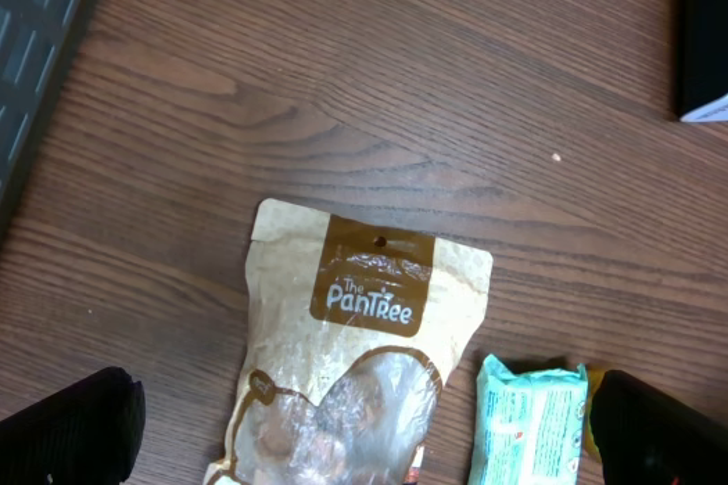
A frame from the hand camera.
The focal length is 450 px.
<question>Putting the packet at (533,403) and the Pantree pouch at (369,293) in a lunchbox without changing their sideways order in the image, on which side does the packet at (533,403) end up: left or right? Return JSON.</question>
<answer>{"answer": "right"}</answer>
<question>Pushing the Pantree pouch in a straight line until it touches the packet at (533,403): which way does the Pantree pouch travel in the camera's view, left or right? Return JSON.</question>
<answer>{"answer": "right"}</answer>
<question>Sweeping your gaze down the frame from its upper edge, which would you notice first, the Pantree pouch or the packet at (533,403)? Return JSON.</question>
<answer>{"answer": "the Pantree pouch"}</answer>
